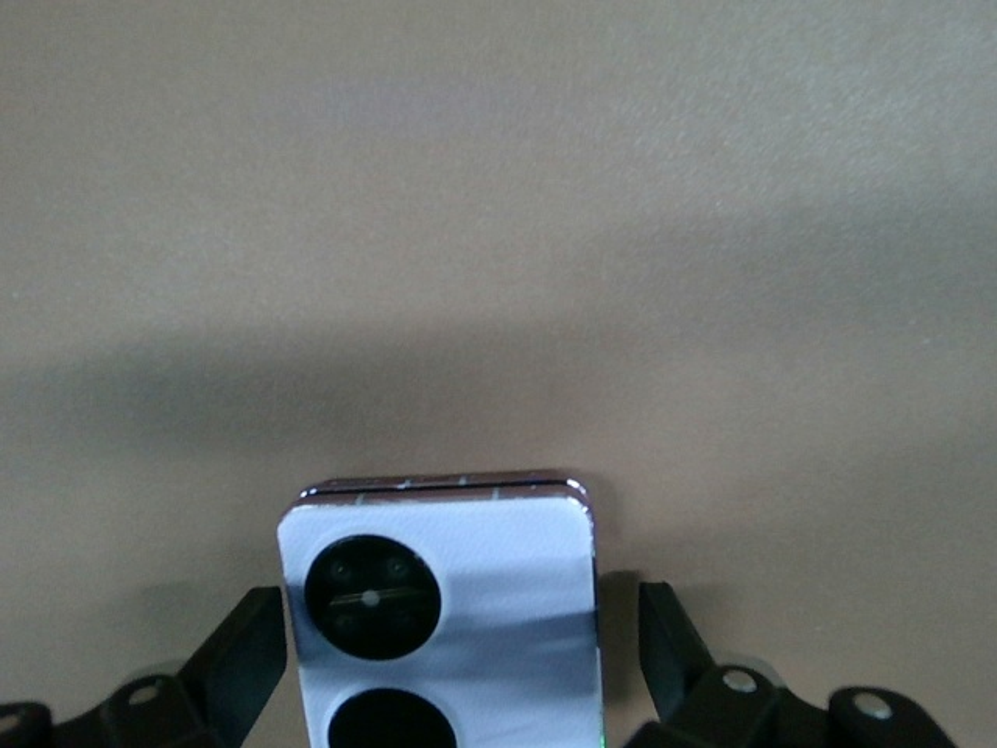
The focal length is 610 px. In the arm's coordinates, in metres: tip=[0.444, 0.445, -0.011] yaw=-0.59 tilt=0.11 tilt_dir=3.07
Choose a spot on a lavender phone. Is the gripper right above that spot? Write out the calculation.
Lavender phone: at (444, 624)
Going straight down, the gripper lands at: (462, 595)
Gap right in the image ≈ 0.001 m
Gap up in the image ≈ 0.009 m, ignoring height (the point only appears below the landing spot because of the viewpoint)
Image right, in the arm's axes = (cos(yaw), sin(yaw)) = (cos(-0.59), sin(-0.59)) = (0.831, -0.556)
Image up, in the arm's axes = (-sin(yaw), cos(yaw)) = (0.556, 0.831)
Move = gap right × image right + gap up × image up = 0.001 × (0.831, -0.556) + 0.009 × (0.556, 0.831) = (0.006, 0.007) m
Target = tip + move = (0.444, 0.445) + (0.006, 0.007) = (0.450, 0.452) m
Length of the move = √(0.006² + 0.007²) = 0.009 m
Lined up (within 0.02 m)? 0.009 < 0.02, so yes
